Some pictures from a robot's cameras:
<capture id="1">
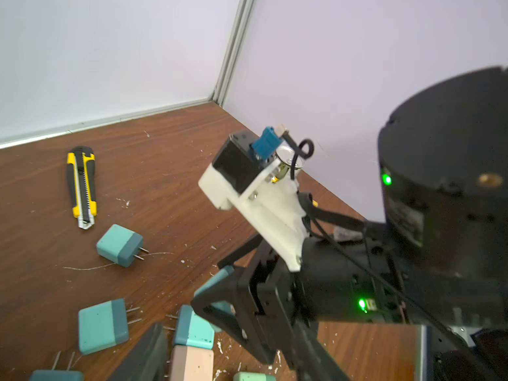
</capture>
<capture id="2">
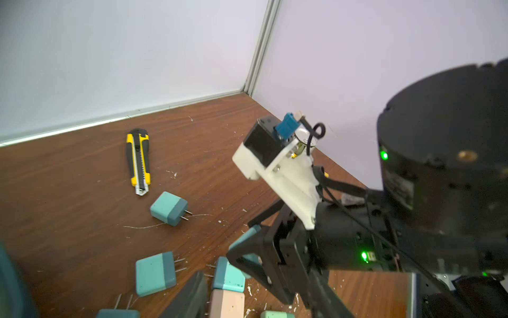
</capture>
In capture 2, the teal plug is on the left.
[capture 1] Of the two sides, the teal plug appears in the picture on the left.
